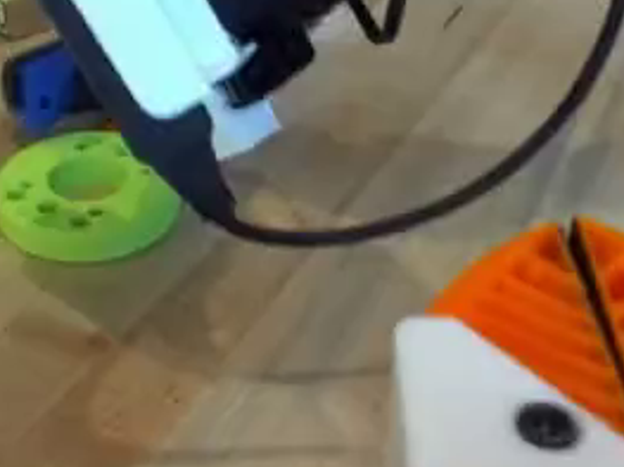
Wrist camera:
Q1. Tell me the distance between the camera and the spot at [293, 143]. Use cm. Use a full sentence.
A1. The spot at [293, 143] lies at roughly 50.7 centimeters from the camera.

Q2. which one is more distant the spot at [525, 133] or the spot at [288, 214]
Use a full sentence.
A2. Measured from the camera, the farther of the spot at [525, 133] and the spot at [288, 214] is the spot at [525, 133].

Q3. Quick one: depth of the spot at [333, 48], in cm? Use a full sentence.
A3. The spot at [333, 48] has a depth from the camera of 60.4 centimeters.

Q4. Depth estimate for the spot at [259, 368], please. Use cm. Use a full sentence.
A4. The camera is separated from the spot at [259, 368] by 37.1 centimeters.

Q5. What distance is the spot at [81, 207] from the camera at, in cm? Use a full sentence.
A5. The distance from the camera to the spot at [81, 207] is 41.7 centimeters.

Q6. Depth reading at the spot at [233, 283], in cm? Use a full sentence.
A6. The distance from the camera to the spot at [233, 283] is 41.2 centimeters.

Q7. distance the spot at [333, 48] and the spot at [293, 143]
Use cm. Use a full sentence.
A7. Taking depth into account, the spot at [333, 48] and the spot at [293, 143] are 12.6 centimeters apart.

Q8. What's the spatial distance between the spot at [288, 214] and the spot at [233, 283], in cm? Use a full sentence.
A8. In the real scene, the spot at [288, 214] and the spot at [233, 283] are separated by 6.0 centimeters, point to point.

